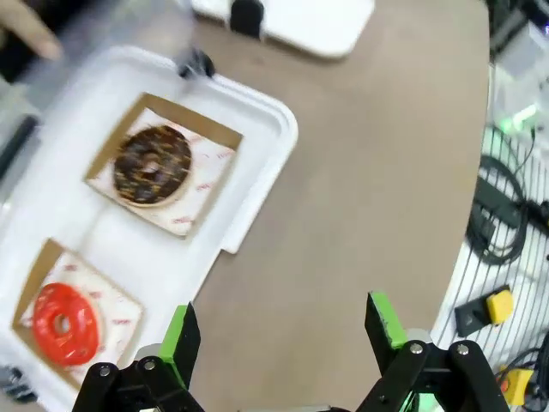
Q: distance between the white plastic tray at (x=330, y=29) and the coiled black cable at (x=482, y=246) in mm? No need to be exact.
470 mm
